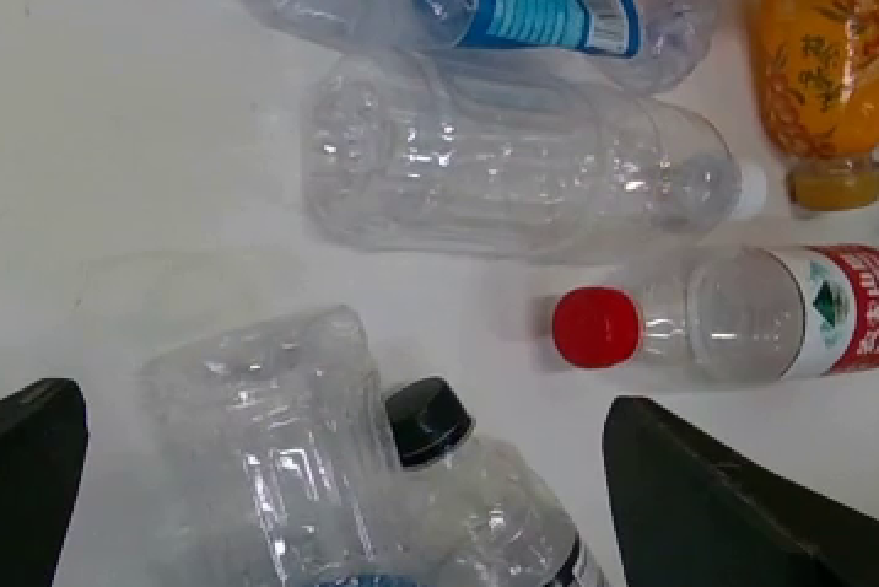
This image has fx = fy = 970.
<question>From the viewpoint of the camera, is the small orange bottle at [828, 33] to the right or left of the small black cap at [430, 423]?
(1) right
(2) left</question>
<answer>1</answer>
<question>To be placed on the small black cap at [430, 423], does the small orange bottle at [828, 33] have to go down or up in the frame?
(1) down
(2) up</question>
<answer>1</answer>
